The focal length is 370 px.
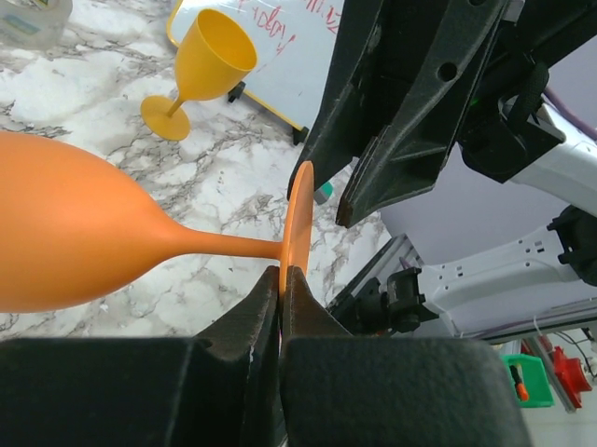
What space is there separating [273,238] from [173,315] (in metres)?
0.214

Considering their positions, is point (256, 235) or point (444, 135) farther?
point (256, 235)

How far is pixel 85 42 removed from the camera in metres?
0.486

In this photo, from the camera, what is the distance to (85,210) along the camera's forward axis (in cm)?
13.4

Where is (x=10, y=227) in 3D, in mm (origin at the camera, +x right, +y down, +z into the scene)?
(-99, 0, 124)

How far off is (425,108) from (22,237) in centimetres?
16.3

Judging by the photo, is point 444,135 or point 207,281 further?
point 207,281

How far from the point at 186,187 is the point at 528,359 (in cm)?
99.6

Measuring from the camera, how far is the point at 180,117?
1.804ft

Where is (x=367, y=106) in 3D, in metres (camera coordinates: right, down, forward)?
(0.037, -0.069, 0.208)

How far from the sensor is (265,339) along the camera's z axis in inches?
3.11

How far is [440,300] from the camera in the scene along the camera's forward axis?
0.524m

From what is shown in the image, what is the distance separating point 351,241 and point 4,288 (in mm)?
650

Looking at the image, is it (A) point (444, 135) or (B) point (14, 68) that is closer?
(A) point (444, 135)

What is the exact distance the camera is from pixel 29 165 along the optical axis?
0.426ft

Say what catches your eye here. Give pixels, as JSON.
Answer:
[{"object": "yellow glass", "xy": [210, 65]}]

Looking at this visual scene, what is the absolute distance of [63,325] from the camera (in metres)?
0.349

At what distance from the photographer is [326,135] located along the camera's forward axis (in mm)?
171
